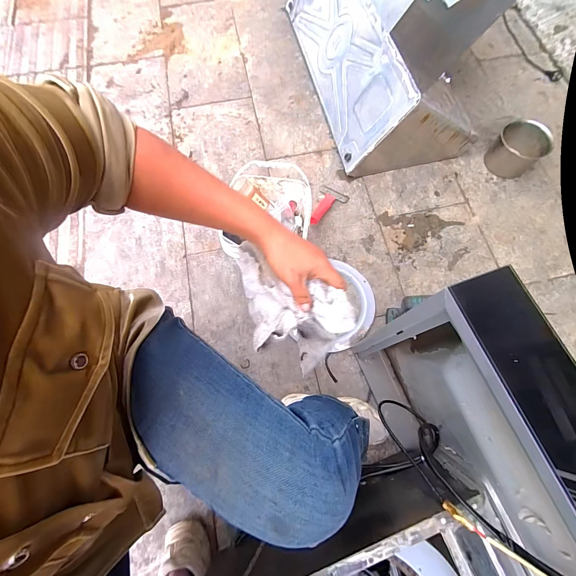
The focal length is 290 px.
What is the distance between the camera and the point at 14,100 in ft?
0.600

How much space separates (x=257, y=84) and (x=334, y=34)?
0.306 metres

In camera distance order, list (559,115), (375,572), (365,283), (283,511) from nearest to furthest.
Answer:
(283,511)
(375,572)
(365,283)
(559,115)

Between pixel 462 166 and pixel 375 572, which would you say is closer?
pixel 375 572

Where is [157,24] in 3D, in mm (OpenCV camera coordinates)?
(-532, -1073, 1178)

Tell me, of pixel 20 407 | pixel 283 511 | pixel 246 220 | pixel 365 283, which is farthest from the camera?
pixel 365 283

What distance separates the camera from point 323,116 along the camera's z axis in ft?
3.423

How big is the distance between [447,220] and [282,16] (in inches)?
43.24

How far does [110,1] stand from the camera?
4.012 ft

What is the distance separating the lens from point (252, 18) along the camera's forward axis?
3.961 ft

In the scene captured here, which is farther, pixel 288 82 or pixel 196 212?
pixel 288 82

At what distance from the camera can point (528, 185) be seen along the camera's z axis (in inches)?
39.10

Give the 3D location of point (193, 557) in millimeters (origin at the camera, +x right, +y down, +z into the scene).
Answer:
(-191, 546, 585)

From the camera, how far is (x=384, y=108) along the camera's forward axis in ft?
2.742

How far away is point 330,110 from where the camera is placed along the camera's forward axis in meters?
1.011

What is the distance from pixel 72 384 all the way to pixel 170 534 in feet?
2.124

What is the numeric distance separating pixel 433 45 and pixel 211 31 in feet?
2.826

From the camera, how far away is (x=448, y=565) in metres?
0.469

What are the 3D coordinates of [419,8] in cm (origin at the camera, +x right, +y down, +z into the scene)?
(35.9, -76.3, 79.0)

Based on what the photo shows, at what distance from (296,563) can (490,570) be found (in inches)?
10.59

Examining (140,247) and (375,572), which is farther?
(140,247)

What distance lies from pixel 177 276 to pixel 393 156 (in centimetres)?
77.7

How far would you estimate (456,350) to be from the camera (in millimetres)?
415
